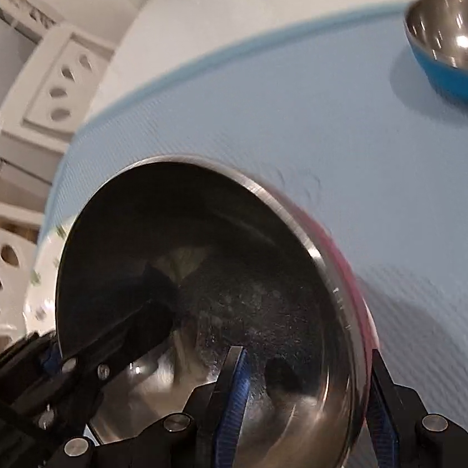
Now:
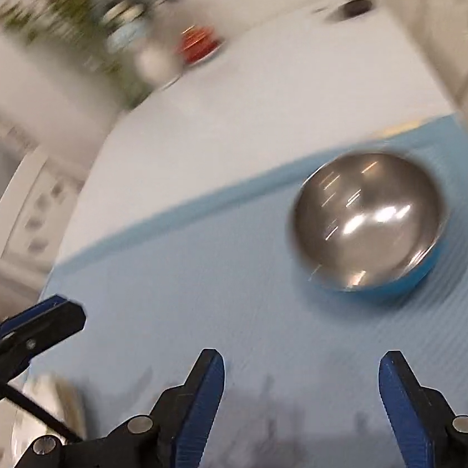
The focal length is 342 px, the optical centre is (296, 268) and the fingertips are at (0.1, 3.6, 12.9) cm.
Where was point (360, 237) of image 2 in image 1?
[465, 50]
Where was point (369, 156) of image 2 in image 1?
out of view
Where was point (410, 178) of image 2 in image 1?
out of view
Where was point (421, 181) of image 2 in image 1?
out of view
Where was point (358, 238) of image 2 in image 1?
[463, 51]
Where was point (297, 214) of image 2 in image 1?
[408, 19]
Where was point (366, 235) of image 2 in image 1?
out of view
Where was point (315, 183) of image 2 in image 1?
[422, 0]
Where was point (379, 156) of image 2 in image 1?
out of view
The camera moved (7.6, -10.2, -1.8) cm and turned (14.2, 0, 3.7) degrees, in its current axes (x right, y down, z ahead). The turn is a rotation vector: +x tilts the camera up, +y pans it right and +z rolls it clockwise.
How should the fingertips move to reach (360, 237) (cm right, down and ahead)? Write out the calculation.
Match in image 1: (465, 50)
Lens distortion: too large to triangulate
Depth by eye ≈ 27.4 cm
Right of the camera = (x - centre x) * depth / focal length = (360 - 296) * 27.4 / 342 = 5.1 cm
Down from the camera = (y - centre y) * depth / focal length = (237 - 268) * 27.4 / 342 = -2.5 cm
Offset = (right, down, depth) - fingertips = (5.1, -2.5, 27.4) - (0.1, 3.6, 12.9) = (5.0, -6.1, 14.5) cm
Between the fingers? no
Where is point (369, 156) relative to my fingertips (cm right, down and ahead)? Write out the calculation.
Match in image 1: out of view, so can't triangulate
Depth by eye ≈ 25.7 cm
Right of the camera ≈ 5.8 cm
Down from the camera ≈ -8.9 cm
Offset = (right, down, depth) - fingertips = (5.8, -8.9, 25.7) - (0.1, 3.6, 12.9) = (5.7, -12.5, 12.8) cm
Between the fingers? no
